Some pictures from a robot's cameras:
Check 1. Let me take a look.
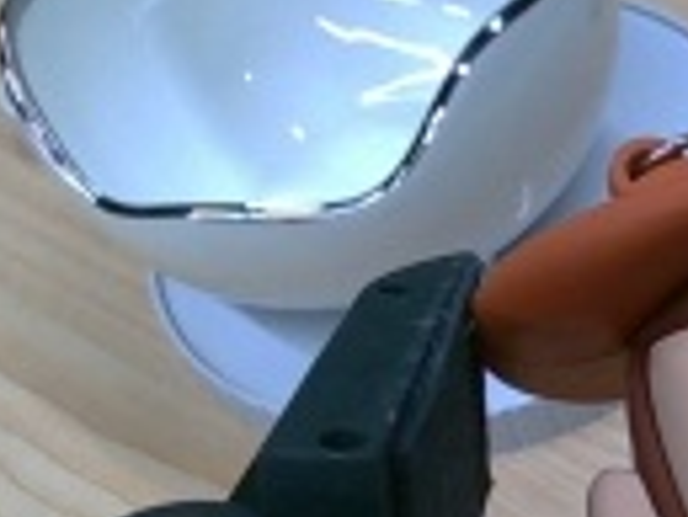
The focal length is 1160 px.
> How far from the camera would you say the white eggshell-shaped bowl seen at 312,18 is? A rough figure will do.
approximately 33 cm
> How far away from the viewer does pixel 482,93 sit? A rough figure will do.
approximately 23 cm
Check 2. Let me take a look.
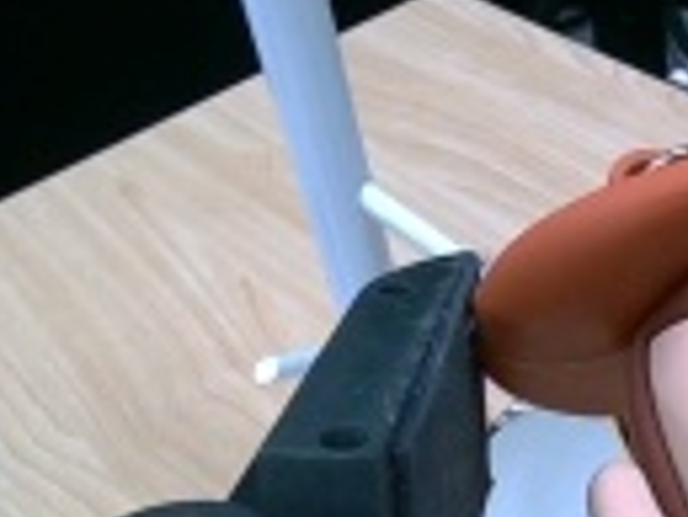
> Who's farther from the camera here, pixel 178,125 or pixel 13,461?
pixel 178,125
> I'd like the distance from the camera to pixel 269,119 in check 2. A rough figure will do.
approximately 64 cm
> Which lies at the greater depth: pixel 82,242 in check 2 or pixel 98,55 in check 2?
pixel 98,55 in check 2
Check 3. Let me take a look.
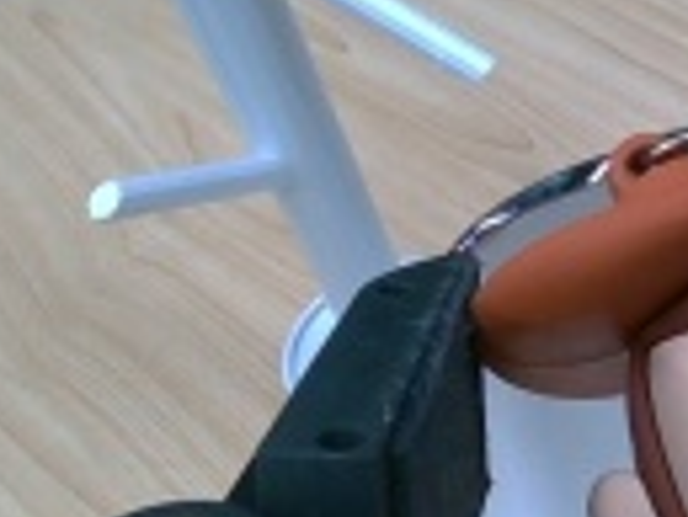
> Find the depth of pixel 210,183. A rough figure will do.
approximately 24 cm
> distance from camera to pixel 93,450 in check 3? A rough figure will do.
approximately 33 cm
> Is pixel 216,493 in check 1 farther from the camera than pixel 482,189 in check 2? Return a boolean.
false
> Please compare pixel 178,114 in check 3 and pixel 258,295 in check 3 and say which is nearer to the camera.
pixel 258,295 in check 3
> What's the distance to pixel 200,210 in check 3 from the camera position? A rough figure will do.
approximately 39 cm
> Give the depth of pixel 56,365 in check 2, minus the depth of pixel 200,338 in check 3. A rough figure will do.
17 cm
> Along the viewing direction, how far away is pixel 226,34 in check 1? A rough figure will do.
approximately 33 cm
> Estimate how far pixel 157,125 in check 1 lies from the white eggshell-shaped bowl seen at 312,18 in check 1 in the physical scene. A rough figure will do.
approximately 5 cm
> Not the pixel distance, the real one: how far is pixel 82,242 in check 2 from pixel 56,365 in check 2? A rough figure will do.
approximately 8 cm
